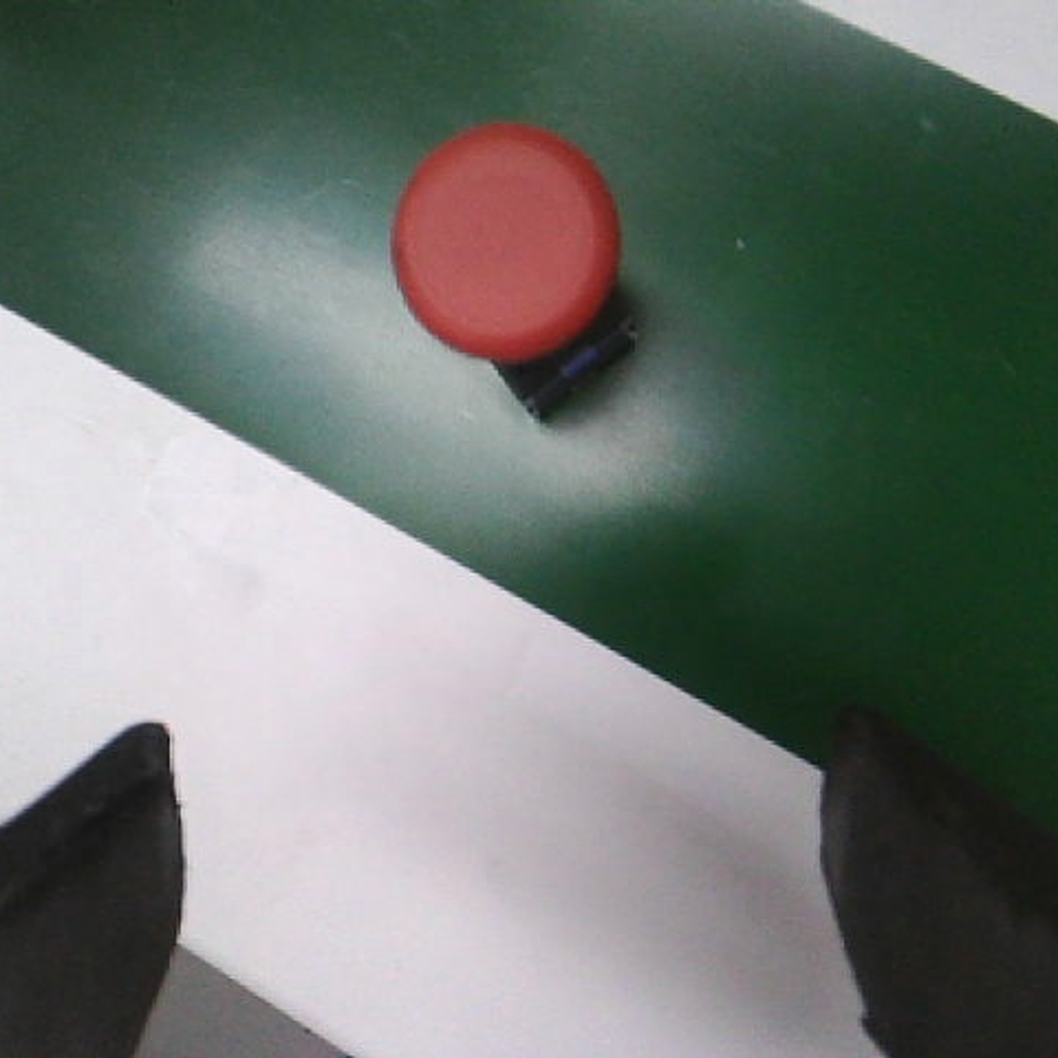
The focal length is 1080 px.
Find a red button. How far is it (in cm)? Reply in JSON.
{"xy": [508, 236], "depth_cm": 17.1}
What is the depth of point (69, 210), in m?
0.26
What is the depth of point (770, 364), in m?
0.24
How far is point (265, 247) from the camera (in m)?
0.26
